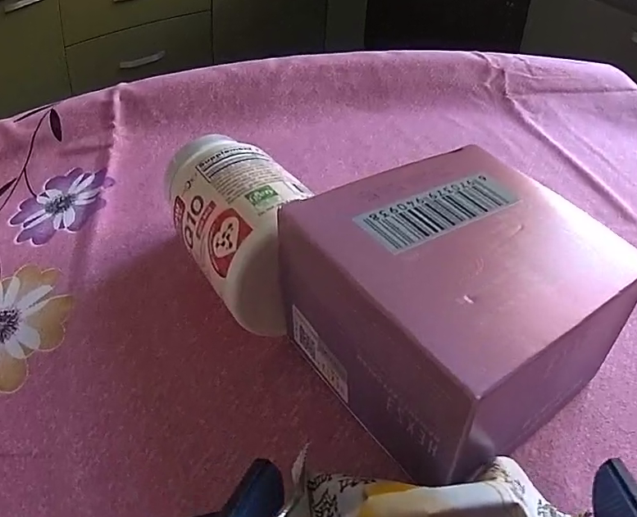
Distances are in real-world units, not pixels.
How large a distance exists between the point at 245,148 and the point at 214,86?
0.475 ft

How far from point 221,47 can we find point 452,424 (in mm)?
1631

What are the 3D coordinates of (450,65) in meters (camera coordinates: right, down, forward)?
(0.086, -0.140, 0.333)

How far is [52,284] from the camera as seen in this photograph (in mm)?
199

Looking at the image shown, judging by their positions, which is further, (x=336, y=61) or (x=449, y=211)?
(x=336, y=61)

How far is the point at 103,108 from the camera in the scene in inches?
11.57

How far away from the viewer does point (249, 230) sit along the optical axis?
0.147 m

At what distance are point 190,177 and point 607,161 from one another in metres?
0.246

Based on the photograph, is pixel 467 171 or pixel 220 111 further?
pixel 220 111

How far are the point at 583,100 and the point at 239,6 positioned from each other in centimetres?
139.1

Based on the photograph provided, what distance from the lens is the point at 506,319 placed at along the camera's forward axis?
0.103 m

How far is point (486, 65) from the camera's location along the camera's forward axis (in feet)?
1.107

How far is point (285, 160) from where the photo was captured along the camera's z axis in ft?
0.867

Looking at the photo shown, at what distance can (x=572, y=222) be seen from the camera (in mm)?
130

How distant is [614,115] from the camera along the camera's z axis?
327 mm

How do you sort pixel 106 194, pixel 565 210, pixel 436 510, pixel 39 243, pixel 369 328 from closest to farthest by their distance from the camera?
pixel 436 510 < pixel 369 328 < pixel 565 210 < pixel 39 243 < pixel 106 194

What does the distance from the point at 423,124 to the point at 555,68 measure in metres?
0.146

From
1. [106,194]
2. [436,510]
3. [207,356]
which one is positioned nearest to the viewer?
[436,510]

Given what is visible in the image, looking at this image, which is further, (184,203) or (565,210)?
(184,203)

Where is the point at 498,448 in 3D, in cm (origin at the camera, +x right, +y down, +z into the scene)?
(4.6, 4.9, 11.8)

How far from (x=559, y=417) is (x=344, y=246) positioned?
0.089 metres

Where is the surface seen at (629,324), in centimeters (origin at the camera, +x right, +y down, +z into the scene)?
(12.1, 2.3, 17.0)

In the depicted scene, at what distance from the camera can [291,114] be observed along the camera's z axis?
0.305m
